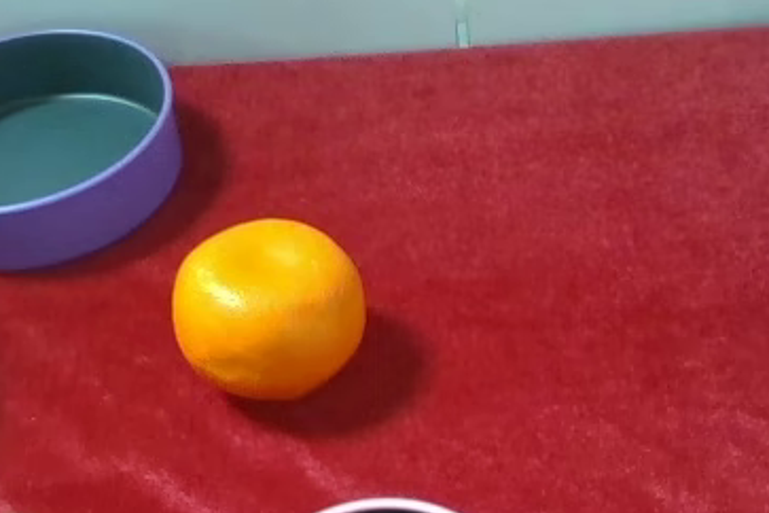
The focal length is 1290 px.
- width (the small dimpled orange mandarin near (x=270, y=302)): 7.3 cm
